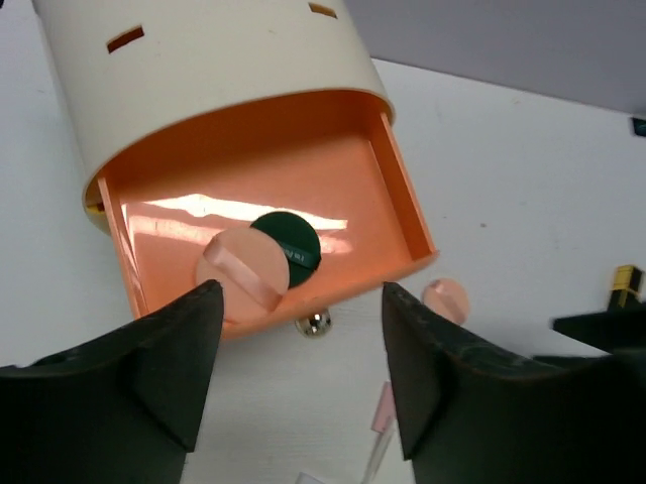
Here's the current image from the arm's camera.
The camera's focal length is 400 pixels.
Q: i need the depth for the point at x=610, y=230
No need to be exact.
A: 56 centimeters.
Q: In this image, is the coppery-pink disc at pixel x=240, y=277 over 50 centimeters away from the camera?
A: no
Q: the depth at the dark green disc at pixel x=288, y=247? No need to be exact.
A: 26 centimeters.
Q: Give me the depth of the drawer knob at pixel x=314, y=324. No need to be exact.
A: Approximately 23 centimeters.
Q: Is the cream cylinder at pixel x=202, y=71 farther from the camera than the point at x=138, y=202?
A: no
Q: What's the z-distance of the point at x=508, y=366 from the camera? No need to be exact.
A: About 7 centimeters from the camera.
